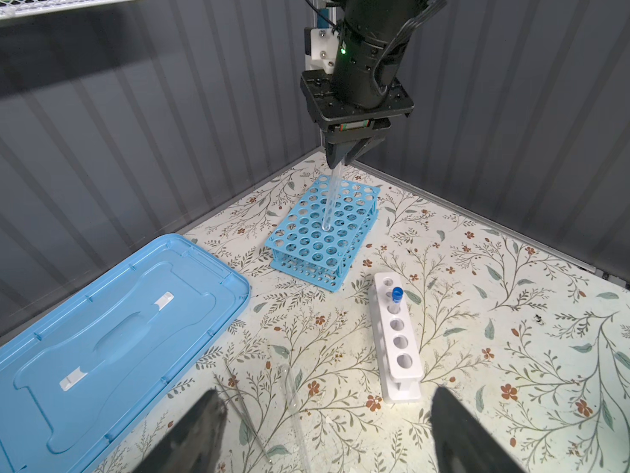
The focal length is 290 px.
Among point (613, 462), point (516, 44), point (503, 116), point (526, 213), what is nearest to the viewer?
point (613, 462)

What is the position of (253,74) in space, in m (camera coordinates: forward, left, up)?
(0.593, 0.124, 0.307)

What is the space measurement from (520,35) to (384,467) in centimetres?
57.2

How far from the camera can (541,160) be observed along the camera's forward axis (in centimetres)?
48.0

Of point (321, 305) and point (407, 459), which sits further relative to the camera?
point (321, 305)

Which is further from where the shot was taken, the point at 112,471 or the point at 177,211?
the point at 177,211

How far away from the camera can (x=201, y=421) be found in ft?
0.26

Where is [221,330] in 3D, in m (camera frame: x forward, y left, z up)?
(0.415, 0.132, -0.125)

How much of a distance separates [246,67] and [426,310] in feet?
1.76

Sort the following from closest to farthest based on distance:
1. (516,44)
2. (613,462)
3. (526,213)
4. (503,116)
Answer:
(613,462) → (516,44) → (503,116) → (526,213)

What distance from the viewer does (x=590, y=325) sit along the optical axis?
1.246 ft

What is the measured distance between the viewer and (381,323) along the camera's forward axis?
363mm

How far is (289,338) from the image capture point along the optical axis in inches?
16.15

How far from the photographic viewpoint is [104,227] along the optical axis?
0.52 metres

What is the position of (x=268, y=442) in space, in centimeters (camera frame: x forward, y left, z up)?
(32.7, 5.3, -21.9)

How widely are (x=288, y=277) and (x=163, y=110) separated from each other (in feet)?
1.13

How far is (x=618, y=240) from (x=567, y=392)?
0.960 ft

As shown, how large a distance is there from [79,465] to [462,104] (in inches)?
29.06

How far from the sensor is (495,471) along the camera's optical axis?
6.0 centimetres

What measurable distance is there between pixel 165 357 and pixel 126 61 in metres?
0.41

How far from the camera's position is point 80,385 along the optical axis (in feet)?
1.27

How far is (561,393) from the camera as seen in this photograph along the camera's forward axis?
0.33 m

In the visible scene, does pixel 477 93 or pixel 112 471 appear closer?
pixel 112 471
